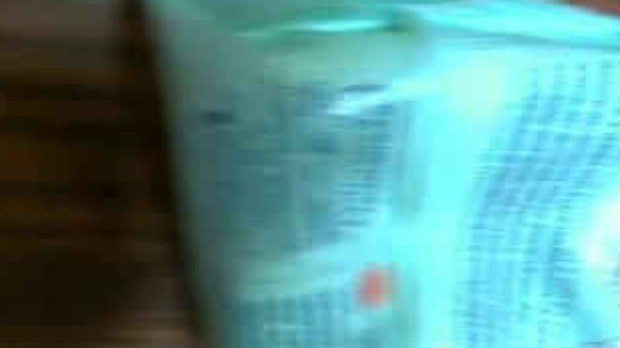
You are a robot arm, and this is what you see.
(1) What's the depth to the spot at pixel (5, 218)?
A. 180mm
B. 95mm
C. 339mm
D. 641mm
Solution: B
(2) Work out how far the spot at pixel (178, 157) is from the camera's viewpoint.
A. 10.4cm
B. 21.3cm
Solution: A
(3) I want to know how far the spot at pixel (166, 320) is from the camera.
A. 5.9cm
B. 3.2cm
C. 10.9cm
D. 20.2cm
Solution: C
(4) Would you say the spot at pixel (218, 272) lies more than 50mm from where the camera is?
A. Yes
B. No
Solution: A
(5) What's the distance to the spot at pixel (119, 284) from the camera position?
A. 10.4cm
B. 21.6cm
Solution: A
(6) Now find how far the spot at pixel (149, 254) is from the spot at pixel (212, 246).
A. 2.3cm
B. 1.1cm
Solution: B
